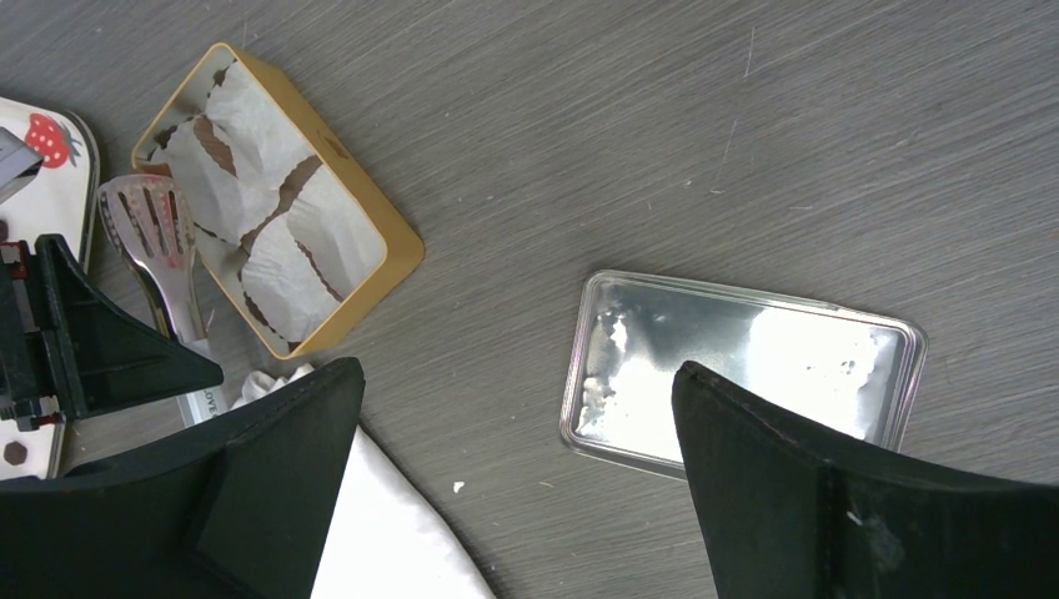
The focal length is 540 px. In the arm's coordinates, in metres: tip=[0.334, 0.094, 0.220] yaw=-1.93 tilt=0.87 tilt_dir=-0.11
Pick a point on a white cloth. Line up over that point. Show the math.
White cloth: pixel (395, 555)
Where the gripper would land: (607, 321)
Gap right in the picture ≈ -0.146 m
Gap up in the picture ≈ -0.168 m
Picture right, in the arm's axes = (cos(yaw), sin(yaw)) = (cos(-1.93), sin(-1.93)) = (-0.352, -0.936)
Picture up, in the arm's axes = (-sin(yaw), cos(yaw)) = (0.936, -0.352)
Move = gap right × picture right + gap up × picture up = -0.146 × (-0.352, -0.936) + (-0.168) × (0.936, -0.352) = (-0.106, 0.196) m
Goal = tip + move = (0.334, 0.094) + (-0.106, 0.196) = (0.228, 0.290) m
Length of the move = √((-0.106)² + 0.196²) = 0.223 m
Already lined up (within 0.02 m)? 0.223 ≥ 0.02, so no
